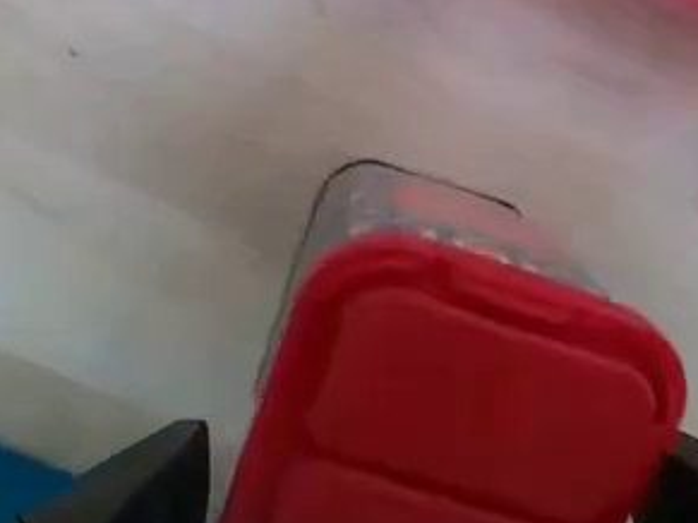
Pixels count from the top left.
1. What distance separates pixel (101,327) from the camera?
Approximately 17.0 centimeters.
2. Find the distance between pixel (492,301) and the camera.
Approximately 8.6 centimeters.
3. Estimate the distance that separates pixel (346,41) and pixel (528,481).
Approximately 9.8 centimeters.
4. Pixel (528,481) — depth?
Approximately 9.0 centimeters.
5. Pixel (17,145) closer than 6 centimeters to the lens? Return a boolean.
False
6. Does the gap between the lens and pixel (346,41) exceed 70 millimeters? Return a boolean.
True
